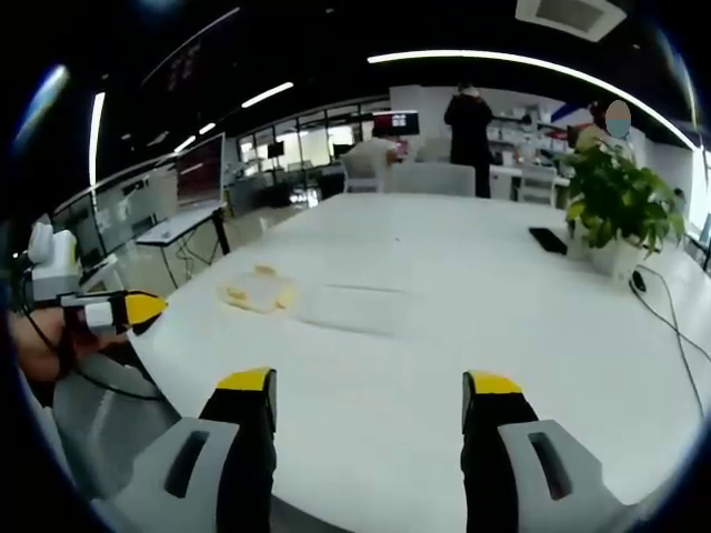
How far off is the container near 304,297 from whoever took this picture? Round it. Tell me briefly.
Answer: Its depth is about 0.42 meters.
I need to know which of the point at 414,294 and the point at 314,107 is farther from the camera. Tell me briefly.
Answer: It would be the point at 314,107.
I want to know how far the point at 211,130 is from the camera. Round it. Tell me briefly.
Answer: The point at 211,130 sits about 4.37 meters away.
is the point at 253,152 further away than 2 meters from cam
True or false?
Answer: True.
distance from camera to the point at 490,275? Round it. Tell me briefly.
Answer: 0.42 meters or so.
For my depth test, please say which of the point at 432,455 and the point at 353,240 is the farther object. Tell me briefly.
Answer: It would be the point at 353,240.
